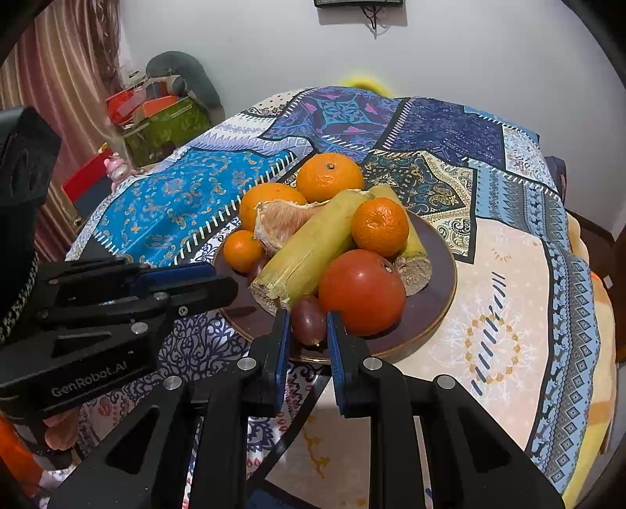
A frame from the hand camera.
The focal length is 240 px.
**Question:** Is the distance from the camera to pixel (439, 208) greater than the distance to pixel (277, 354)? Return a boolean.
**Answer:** true

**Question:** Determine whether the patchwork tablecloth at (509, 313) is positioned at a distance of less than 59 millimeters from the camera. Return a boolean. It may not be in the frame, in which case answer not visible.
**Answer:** false

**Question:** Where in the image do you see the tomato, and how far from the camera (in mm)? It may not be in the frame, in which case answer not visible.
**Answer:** (362, 292), 121 millimeters

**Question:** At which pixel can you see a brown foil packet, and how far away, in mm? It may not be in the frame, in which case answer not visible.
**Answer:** not visible

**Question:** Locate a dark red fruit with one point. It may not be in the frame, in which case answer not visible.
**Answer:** (309, 327)

